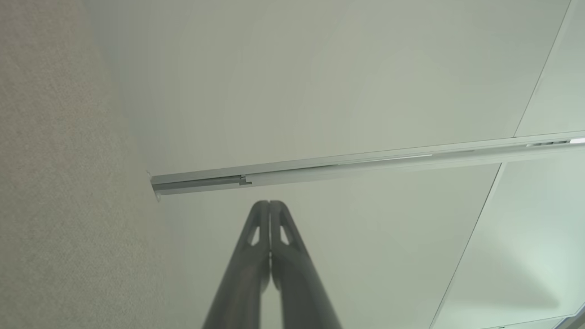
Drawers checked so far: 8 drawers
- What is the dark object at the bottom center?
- Gripper
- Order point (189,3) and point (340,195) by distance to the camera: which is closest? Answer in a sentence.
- Depth-wise, of point (189,3) and point (340,195), the nearer is point (189,3).
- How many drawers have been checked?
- 8 drawers have been checked so far.
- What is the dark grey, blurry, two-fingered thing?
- Gripper
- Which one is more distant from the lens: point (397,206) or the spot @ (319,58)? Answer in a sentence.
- Between point (397,206) and the spot @ (319,58), the object deeper in the scene is point (397,206).
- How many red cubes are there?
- There are no red cubes in view.
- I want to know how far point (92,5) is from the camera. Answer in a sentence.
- Relative to the camera, point (92,5) sits at a depth of 50.0 centimetres.
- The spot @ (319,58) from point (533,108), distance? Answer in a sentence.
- Measured in 3D, the distance from the spot @ (319,58) to point (533,108) is 55.9 centimetres.
